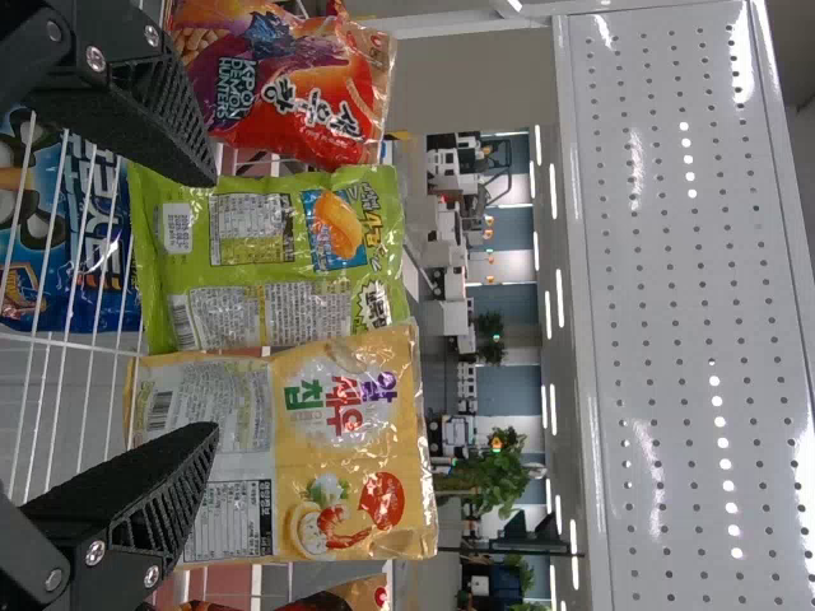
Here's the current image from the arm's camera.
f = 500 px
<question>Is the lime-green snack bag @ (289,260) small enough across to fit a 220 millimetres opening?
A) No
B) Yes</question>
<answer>B)</answer>
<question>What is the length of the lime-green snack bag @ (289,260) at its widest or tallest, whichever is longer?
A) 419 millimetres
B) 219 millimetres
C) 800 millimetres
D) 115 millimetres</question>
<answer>B)</answer>
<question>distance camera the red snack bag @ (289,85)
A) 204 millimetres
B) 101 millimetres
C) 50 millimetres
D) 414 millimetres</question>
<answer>D)</answer>
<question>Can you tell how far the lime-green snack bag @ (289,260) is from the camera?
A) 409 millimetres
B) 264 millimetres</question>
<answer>A)</answer>
